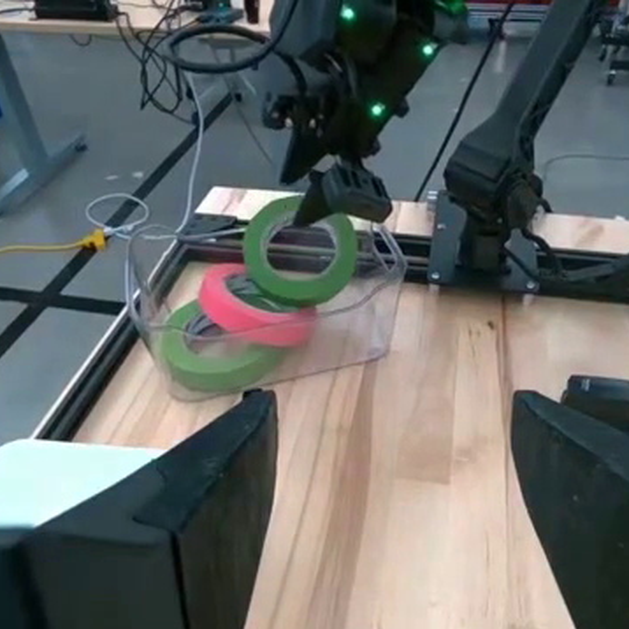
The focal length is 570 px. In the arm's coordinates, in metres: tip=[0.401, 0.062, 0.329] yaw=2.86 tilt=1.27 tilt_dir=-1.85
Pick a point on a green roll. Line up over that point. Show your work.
Green roll: at (202, 352)
Where the gripper would land: below the picture
Offset right in the picture ≈ -0.149 m
Offset up in the picture ≈ 0.328 m
Picture right, in the arm's axes = (cos(yaw), sin(yaw)) = (cos(2.86), sin(2.86)) = (-0.961, 0.278)
Picture up, in the arm's axes = (-sin(yaw), cos(yaw)) = (-0.278, -0.961)
Move = offset right × picture right + offset up × picture up = -0.149 × (-0.961, 0.278) + 0.328 × (-0.278, -0.961) = (0.052, -0.357) m
Target = tip + move = (0.401, 0.062) + (0.052, -0.357) = (0.453, -0.295) m
Length of the move = √(0.052² + (-0.357)²) = 0.361 m
Lined up before the move (within 0.02 m)? 0.361 ≥ 0.02, so no
